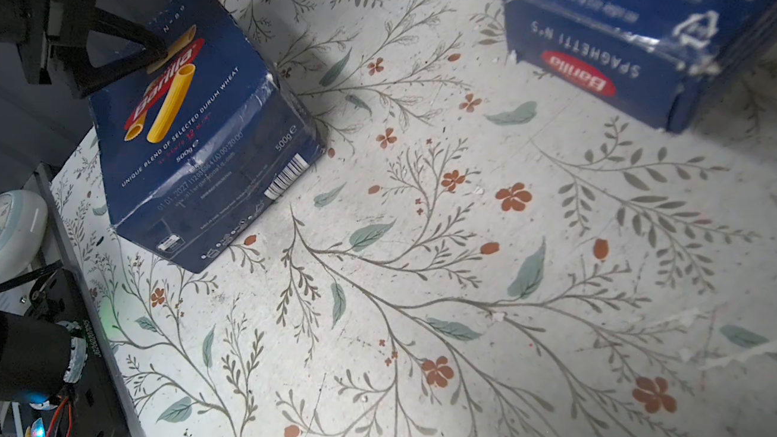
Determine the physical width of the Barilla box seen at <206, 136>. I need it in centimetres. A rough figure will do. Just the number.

13

